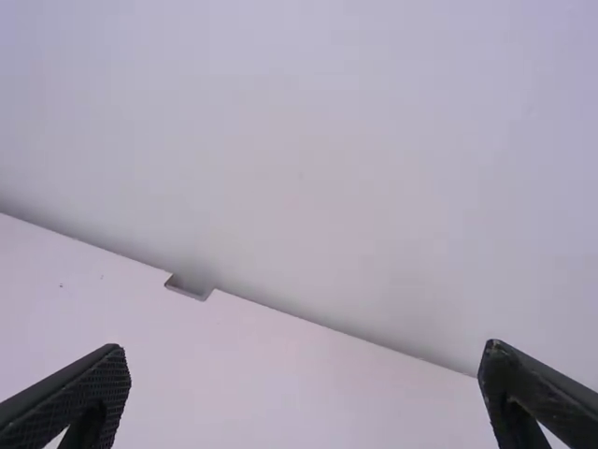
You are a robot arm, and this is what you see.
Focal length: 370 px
Is the camera more than 200 millimetres away from the point at (366,343)? Answer: yes
Say whether the point at (562,257) is located less than 900 millimetres from the camera that shot this. Answer: yes
How far are the point at (571,53) and the point at (443,163) from each other, in millimetres? Leave out the unit. Answer: 138
From where this photo was taken, how far away is the point at (443,163), in millimetres? Leave out the unit. Answer: 388
What's the camera's distance to the point at (316,375), in millimetres? Leave out the unit. Answer: 447
I need to know: is the point at (571,53) nearer the camera than the point at (112,65) is? Answer: yes
Say the depth of the point at (471,369). Measure in millimetres. Leave out the unit. Answer: 507
